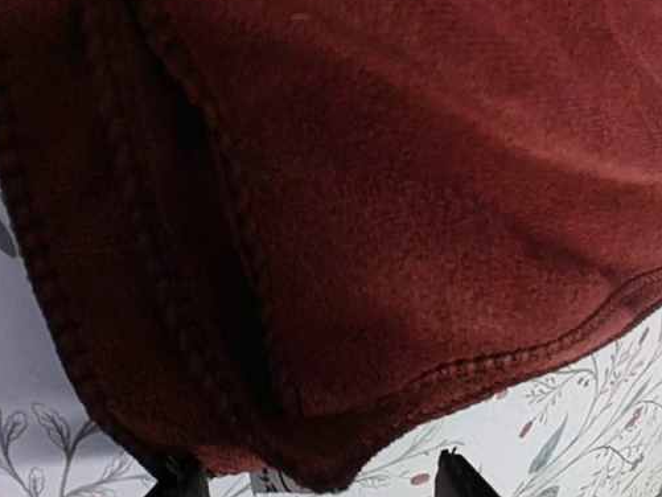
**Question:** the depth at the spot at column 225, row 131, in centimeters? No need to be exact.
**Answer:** 7 cm

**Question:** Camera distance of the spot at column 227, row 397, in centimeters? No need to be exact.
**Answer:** 8 cm

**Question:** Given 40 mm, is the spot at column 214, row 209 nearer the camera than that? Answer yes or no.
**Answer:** no

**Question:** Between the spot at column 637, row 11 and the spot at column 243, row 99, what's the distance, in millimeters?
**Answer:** 122 mm

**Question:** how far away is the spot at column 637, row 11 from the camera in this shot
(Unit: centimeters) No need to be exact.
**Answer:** 10 cm

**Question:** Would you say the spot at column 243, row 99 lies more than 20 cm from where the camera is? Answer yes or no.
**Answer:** no

